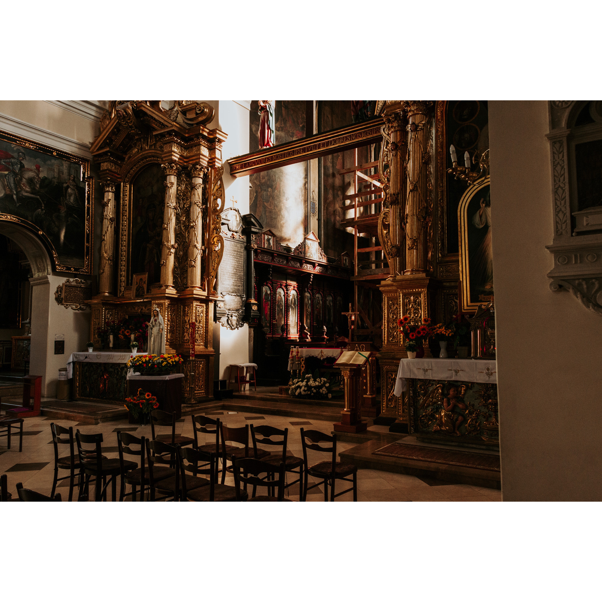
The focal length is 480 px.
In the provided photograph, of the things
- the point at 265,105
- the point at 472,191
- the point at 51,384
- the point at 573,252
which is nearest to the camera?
the point at 573,252

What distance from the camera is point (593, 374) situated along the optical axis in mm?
3025

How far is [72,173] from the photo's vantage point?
11570 mm

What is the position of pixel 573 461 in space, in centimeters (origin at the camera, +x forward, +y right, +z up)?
(304, 174, -102)

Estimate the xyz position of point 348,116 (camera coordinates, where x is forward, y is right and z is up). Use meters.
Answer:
(19.89, 1.99, 7.68)

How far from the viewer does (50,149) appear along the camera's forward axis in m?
11.0

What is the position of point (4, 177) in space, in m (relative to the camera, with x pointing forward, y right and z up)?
(10.24, -6.36, 2.64)

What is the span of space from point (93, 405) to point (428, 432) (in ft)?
23.0

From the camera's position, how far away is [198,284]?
1081cm

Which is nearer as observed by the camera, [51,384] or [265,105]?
[51,384]

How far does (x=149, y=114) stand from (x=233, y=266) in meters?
3.99

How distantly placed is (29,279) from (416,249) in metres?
9.11

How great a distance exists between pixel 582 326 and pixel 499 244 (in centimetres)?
73

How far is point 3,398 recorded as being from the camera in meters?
10.8

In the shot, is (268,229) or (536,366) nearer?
(536,366)

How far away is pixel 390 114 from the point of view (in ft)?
27.1

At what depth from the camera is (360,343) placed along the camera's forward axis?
28.3 ft

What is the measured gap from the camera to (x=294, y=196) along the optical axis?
1612 centimetres

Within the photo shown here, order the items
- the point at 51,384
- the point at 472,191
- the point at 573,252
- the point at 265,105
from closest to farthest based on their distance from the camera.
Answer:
the point at 573,252, the point at 472,191, the point at 51,384, the point at 265,105

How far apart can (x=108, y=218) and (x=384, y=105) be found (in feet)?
23.6

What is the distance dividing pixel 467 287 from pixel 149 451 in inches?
206

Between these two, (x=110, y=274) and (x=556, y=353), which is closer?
(x=556, y=353)

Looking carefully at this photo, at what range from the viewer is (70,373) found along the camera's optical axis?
10.7 meters
